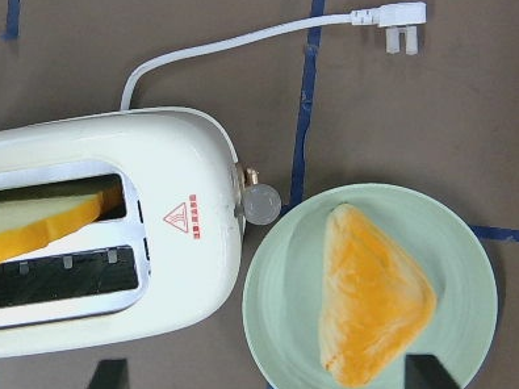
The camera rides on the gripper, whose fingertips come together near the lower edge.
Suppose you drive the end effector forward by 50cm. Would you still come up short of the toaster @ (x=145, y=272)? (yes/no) no
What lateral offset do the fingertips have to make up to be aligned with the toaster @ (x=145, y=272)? Roughly 5cm to the left.
